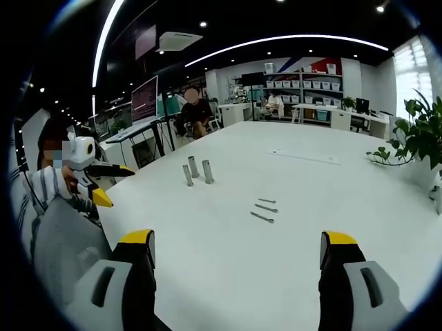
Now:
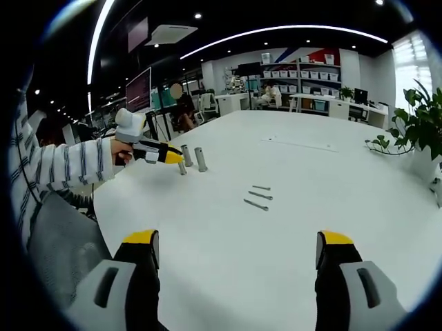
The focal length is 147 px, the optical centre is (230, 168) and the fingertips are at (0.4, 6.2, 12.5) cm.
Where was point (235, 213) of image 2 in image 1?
[241, 225]
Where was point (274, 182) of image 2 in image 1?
[279, 195]
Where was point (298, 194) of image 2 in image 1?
[302, 207]
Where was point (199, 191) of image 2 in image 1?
[206, 202]
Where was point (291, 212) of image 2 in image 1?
[295, 223]
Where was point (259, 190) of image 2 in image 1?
[265, 203]
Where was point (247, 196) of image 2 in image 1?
[253, 208]
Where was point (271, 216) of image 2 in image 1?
[276, 229]
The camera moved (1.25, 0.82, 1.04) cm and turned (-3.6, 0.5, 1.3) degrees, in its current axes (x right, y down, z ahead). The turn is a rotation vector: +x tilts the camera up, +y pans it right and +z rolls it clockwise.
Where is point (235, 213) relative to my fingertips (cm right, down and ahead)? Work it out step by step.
In image 1: (241, 225)
Lens distortion: small
Without the rotation = (241, 225) rotated by (3.6, -0.5, -1.3) degrees = (241, 214)
Disparity in x = 241 - 235 = 6 px, too small to triangulate
Depth ≈ 25.4 cm
Right of the camera ≈ 0.9 cm
Down from the camera ≈ 8.1 cm
From the fingertips = (right, down, depth) - fingertips = (0.9, 8.1, 25.4) - (0.4, 6.2, 12.5) = (0.5, 1.9, 12.9) cm
Between the fingers? no
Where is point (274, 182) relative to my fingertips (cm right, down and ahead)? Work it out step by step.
In image 1: (279, 195)
Lens distortion: small
Without the rotation = (279, 195) rotated by (3.6, -0.5, -1.3) degrees = (278, 184)
Disparity in x = 278 - 274 = 4 px, too small to triangulate
Depth ≈ 31.3 cm
Right of the camera ≈ 9.7 cm
Down from the camera ≈ 3.1 cm
From the fingertips = (right, down, depth) - fingertips = (9.7, 3.1, 31.3) - (0.4, 6.2, 12.5) = (9.3, -3.1, 18.8) cm
Between the fingers? no
